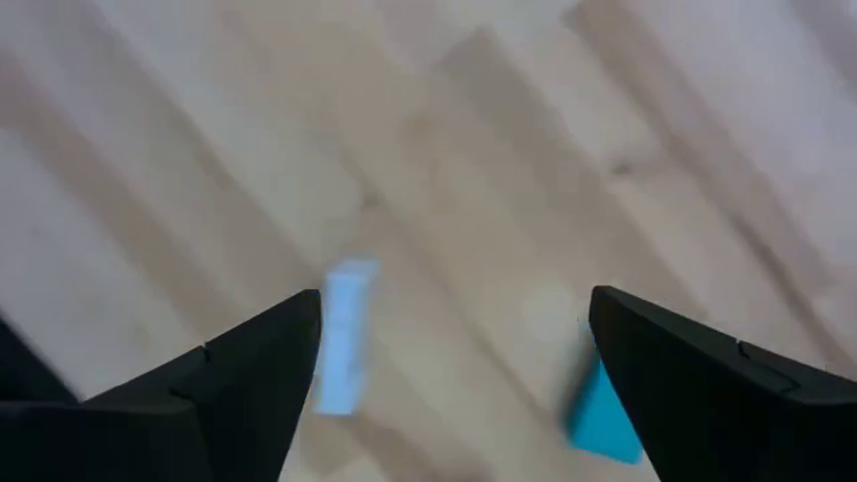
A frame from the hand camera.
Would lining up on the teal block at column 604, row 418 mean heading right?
Yes.
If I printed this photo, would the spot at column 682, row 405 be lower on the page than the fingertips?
Yes.
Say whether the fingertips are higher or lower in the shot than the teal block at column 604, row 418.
The fingertips are higher in the shot.
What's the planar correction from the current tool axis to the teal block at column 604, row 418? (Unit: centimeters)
Move 7.4 cm to the right and 9.8 cm down.
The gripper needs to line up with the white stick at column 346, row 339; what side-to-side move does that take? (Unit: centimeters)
Should be 4.6 cm to the left.
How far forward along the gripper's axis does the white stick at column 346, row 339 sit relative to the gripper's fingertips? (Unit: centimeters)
6.4 cm more.
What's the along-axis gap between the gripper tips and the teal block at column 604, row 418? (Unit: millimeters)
Around 70 mm forward.
